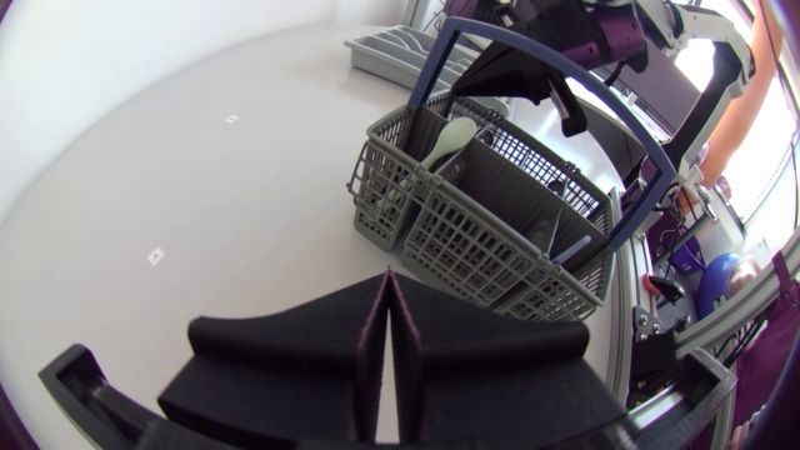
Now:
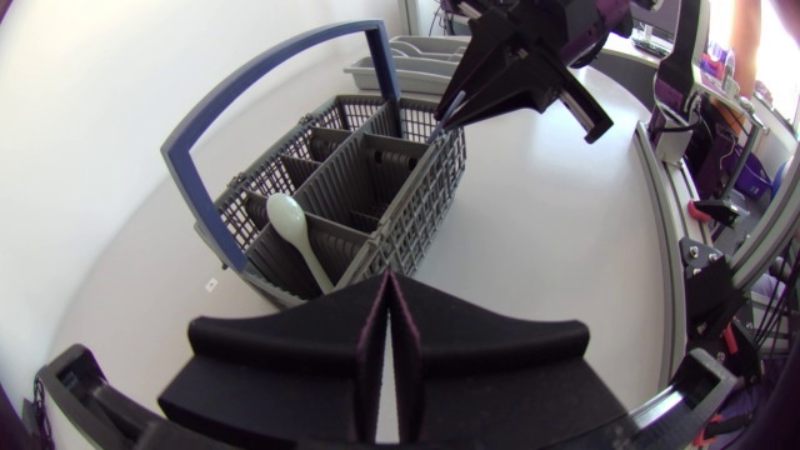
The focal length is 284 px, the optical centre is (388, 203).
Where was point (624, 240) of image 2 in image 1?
hidden
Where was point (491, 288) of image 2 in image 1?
hidden
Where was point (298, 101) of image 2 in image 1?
[280, 61]
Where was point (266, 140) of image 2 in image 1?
[242, 93]
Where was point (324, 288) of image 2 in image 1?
hidden
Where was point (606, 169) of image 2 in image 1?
hidden
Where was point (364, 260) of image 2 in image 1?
hidden
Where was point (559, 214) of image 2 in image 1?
hidden
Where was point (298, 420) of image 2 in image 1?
on the gripper
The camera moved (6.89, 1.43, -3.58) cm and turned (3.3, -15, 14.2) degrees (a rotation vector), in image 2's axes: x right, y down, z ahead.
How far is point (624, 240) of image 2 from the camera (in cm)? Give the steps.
Same point in image 1: hidden, so can't triangulate
Depth ~ 24.7 cm
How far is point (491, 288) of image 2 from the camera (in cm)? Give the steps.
Same point in image 1: hidden, so can't triangulate
Depth ~ 24.9 cm
